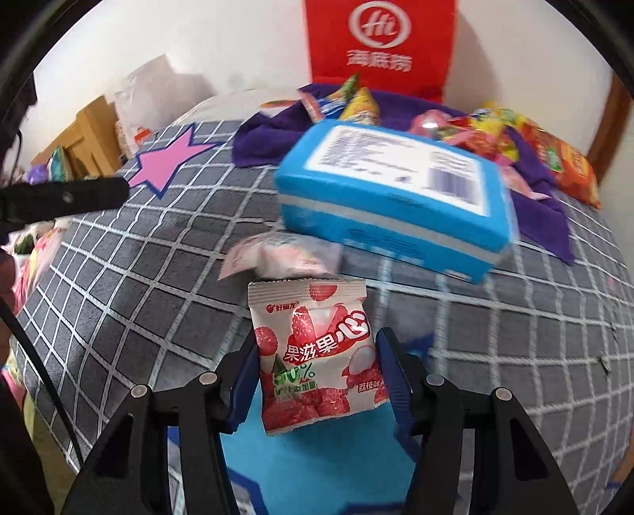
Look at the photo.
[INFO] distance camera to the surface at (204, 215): 8 inches
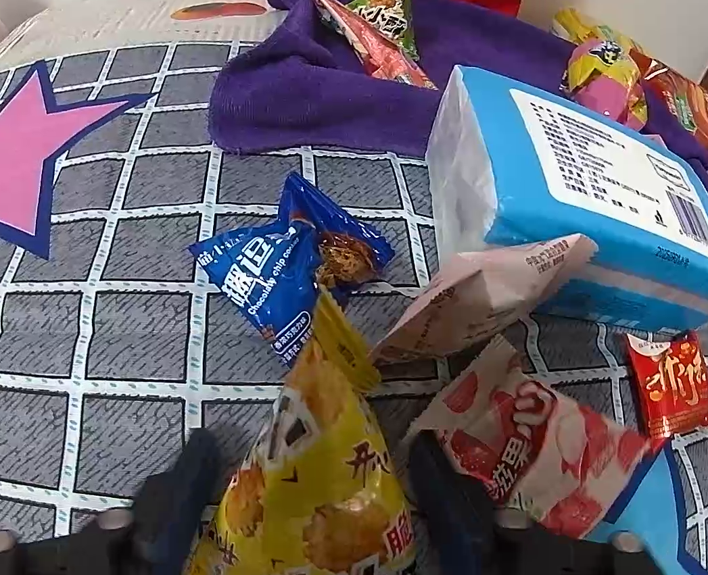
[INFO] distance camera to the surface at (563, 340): 6 inches
